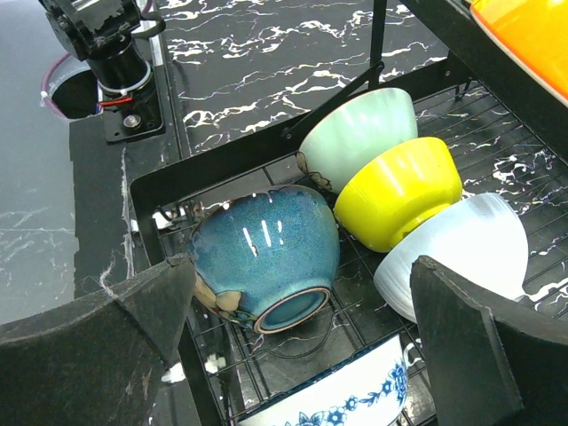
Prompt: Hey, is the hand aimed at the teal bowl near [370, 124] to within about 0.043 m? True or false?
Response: False.

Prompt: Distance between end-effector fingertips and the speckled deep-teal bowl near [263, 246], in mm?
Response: Around 101 mm.

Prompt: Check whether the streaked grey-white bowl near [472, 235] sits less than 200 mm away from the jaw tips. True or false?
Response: True.

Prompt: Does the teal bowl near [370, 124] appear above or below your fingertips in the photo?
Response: Above.

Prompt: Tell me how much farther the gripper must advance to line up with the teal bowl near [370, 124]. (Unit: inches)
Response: Around 6.7 in.

